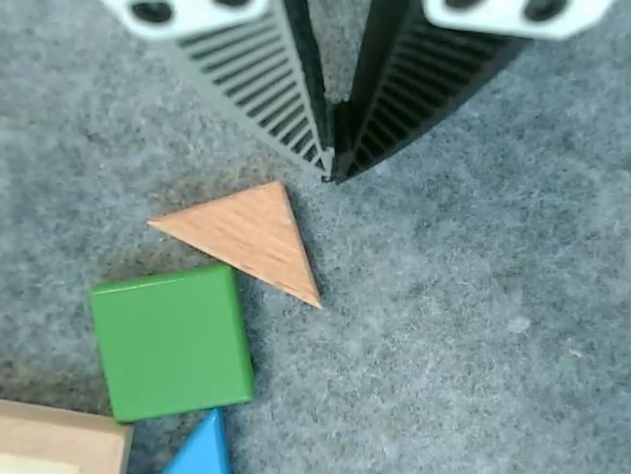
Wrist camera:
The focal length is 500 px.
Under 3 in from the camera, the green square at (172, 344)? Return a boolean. false
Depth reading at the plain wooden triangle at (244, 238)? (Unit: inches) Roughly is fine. 5
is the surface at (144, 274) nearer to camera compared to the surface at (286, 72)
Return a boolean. false
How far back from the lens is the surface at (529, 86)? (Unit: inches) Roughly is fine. 5
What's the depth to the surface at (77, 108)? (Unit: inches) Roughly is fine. 5
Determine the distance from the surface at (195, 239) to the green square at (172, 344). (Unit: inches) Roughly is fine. 1
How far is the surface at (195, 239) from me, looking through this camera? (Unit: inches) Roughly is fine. 5
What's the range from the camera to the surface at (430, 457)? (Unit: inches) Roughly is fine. 6
